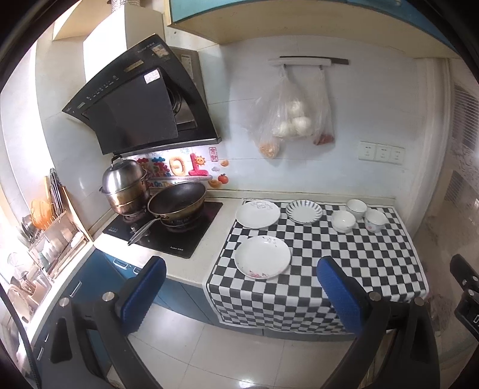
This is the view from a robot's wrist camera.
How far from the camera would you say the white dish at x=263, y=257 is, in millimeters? About 648 mm.
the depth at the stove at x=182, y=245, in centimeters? About 76.7 cm.
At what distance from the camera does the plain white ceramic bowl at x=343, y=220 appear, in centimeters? About 70.2 cm.
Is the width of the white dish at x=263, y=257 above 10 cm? Yes.
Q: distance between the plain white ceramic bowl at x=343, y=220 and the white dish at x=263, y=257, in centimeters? About 38.2 cm.
